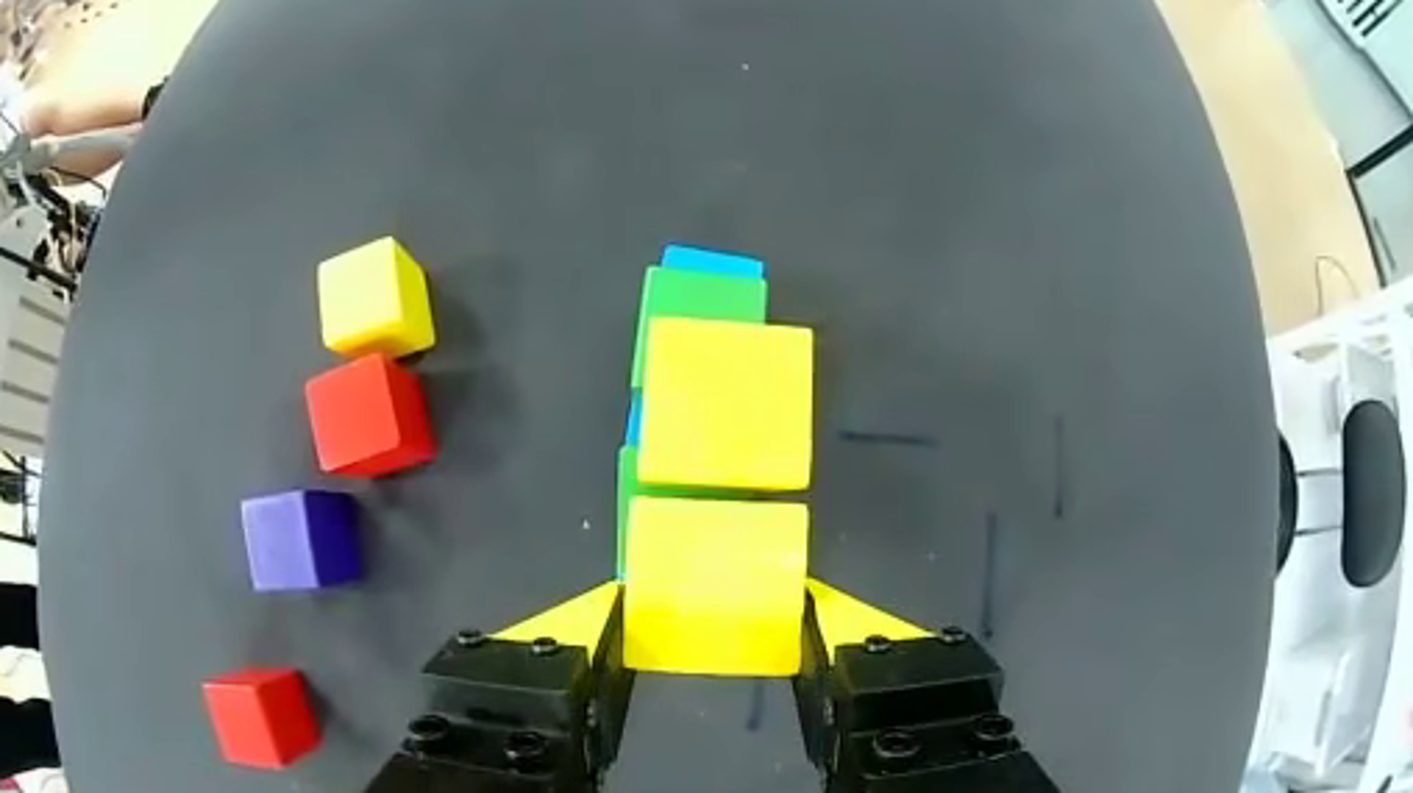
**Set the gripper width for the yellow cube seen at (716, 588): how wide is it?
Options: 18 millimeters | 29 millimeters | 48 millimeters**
29 millimeters

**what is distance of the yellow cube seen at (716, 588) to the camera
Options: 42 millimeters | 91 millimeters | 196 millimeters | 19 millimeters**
91 millimeters

